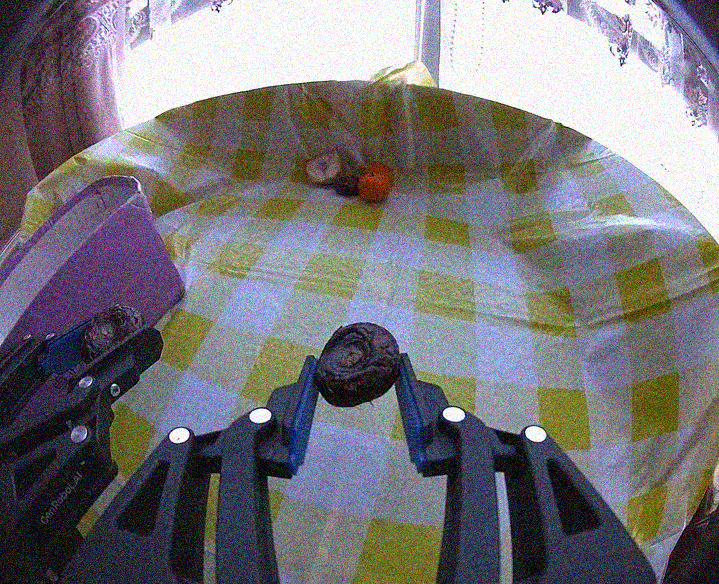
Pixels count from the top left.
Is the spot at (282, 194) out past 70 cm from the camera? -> No
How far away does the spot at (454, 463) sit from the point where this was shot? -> About 6.3 cm
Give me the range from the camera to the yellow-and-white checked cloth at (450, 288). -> About 26.1 cm
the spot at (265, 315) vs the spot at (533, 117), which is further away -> The spot at (533, 117)
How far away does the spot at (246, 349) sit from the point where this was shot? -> About 21.2 cm
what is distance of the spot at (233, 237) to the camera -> About 32.1 cm
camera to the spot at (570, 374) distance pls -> About 18.8 cm
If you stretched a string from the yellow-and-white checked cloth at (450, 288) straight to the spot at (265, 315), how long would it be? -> About 17.5 cm
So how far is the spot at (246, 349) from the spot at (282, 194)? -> About 27.5 cm
